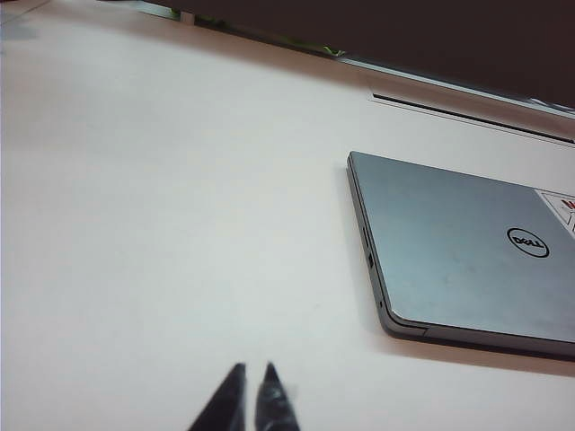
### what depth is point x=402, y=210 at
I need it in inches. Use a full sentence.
The distance between the lens and point x=402, y=210 is 14.8 in.

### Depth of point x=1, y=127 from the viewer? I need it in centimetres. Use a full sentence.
Seen from the camera, point x=1, y=127 lies at a depth of 36.3 cm.

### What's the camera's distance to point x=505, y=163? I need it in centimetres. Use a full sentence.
Measured from the camera, point x=505, y=163 is 56.8 cm away.

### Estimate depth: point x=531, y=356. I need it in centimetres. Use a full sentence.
From the lens, point x=531, y=356 is about 30.4 cm away.

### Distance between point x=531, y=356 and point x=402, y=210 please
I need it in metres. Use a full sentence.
Taking depth into account, point x=531, y=356 and point x=402, y=210 are 0.152 m apart.

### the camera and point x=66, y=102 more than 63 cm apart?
No

